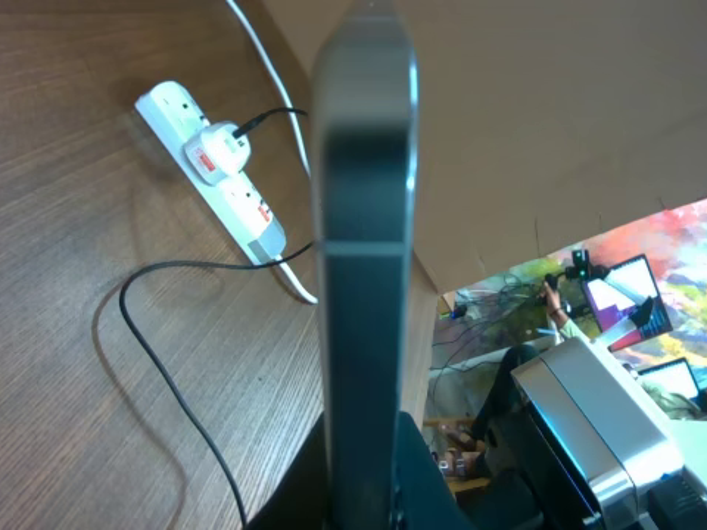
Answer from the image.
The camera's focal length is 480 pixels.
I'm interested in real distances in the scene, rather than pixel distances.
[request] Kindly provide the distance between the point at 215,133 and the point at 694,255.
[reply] Approximately 255 cm.
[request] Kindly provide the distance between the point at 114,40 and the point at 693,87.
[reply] Approximately 77 cm.
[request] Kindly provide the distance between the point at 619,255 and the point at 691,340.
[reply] Approximately 67 cm.
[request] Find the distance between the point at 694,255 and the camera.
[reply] Approximately 226 cm.
